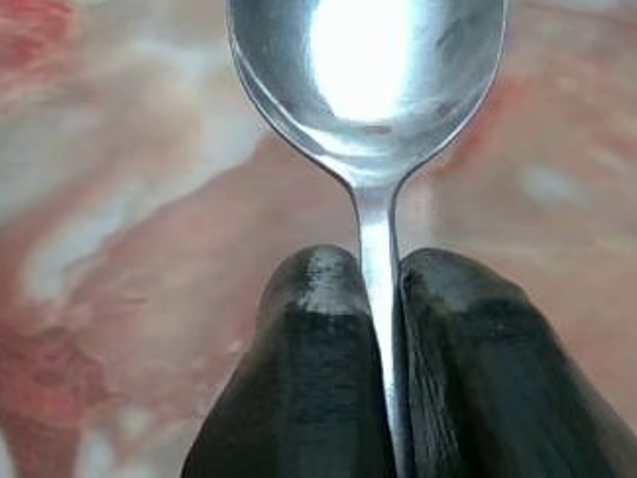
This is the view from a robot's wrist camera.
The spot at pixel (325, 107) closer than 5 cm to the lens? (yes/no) no
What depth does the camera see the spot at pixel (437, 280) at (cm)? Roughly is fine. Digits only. 9
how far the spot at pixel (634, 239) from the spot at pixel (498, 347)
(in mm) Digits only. 99
